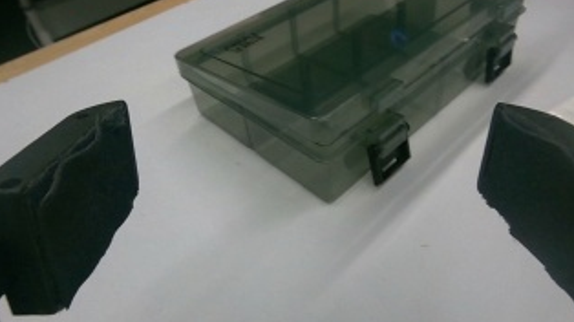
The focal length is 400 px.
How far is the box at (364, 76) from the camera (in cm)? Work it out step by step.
Real size ≈ 20.3 cm
Endpoints: (235, 137), (522, 3)
Size in the image = sqrt((522 - 235)^2 + (137 - 3)^2) = 317 px
Distance = focal length * real size / size in the image = 400 * 20.3 / 317 = 25.6 cm
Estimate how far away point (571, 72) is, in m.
0.26
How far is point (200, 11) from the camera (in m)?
0.43
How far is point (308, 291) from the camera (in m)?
0.17
